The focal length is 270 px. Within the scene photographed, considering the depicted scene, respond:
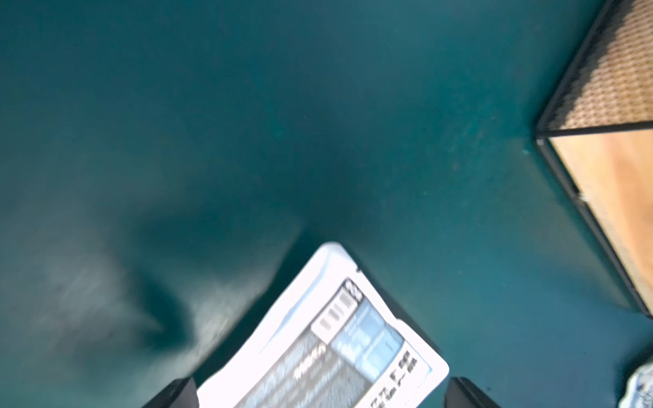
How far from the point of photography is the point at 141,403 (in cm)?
10.0

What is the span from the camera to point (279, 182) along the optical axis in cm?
10.8

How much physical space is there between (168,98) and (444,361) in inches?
7.80

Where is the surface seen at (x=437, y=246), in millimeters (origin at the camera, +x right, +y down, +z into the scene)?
(61, 23, 148)

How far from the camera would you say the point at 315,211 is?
0.382ft

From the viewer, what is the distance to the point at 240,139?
0.100 metres

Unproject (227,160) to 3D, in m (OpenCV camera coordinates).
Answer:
(-0.037, -0.015, 0.099)

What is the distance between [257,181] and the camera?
104mm

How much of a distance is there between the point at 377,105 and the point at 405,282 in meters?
0.086

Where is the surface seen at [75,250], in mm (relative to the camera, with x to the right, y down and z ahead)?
(-82, 14, 84)

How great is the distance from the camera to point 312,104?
0.356 feet

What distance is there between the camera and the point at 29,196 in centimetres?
7.8

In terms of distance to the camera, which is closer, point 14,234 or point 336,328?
point 14,234

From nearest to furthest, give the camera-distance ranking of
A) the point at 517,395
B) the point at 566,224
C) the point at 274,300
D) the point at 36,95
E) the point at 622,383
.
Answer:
1. the point at 36,95
2. the point at 274,300
3. the point at 566,224
4. the point at 517,395
5. the point at 622,383

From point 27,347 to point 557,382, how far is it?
364 millimetres

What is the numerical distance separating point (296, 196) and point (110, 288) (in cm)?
7.3

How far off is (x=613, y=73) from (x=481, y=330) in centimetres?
15.1

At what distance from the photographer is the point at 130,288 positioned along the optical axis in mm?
93

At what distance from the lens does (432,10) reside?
122mm

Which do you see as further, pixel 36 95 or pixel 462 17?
pixel 462 17

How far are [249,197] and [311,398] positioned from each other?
100 millimetres

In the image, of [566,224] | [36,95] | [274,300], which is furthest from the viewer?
[566,224]
